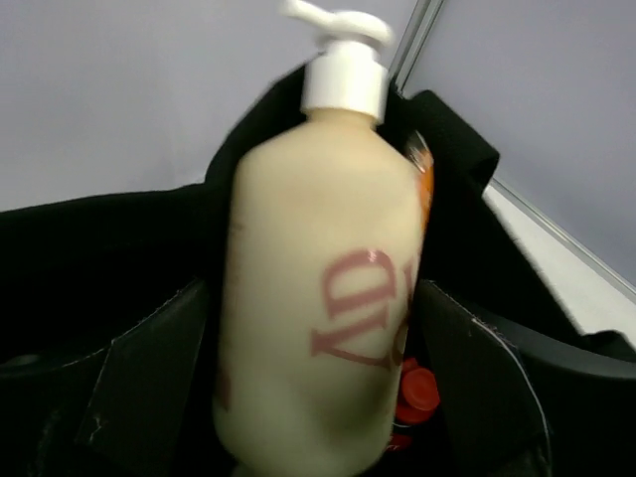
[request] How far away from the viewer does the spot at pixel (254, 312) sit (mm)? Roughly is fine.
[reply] Roughly 124 millimeters
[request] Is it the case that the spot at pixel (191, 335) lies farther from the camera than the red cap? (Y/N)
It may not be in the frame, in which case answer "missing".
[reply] N
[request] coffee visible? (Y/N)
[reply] N
